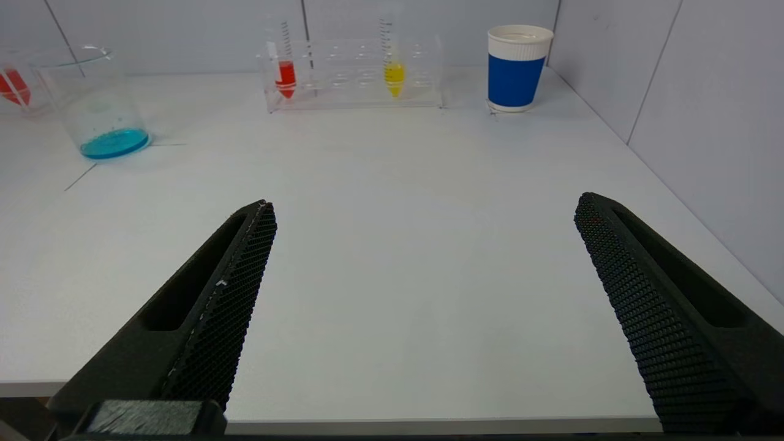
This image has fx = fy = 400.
Judging from the image, the blue-and-white paper cup is about 10.8 centimetres long.
In this image, the depth of the blue-and-white paper cup is roughly 44.6 centimetres.
The real-world width of the blue-and-white paper cup is close to 6.2 centimetres.
